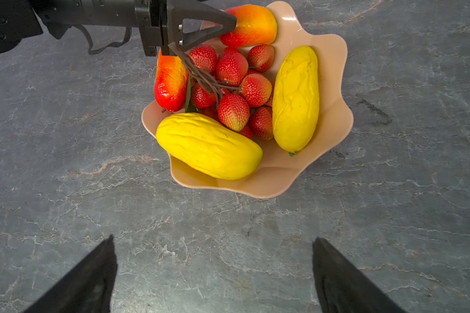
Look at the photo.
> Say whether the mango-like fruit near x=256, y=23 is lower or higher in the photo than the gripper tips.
Higher.
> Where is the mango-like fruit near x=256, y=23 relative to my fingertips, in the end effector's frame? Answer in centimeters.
Right 6.0 cm, then up 7.2 cm, then forward 24.2 cm.
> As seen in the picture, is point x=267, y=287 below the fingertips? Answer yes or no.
Yes.
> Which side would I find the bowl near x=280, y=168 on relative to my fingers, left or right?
Right.
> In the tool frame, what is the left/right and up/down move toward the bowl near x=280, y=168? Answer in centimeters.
Right 7.6 cm, then down 5.7 cm.
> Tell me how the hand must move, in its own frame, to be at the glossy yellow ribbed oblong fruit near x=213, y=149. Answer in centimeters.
Right 0.4 cm, then down 3.1 cm, then forward 12.7 cm.
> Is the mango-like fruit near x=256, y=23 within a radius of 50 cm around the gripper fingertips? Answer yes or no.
Yes.
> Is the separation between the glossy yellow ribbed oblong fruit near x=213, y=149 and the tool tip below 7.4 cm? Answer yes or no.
No.
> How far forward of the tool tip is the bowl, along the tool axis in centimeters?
13.1 cm.
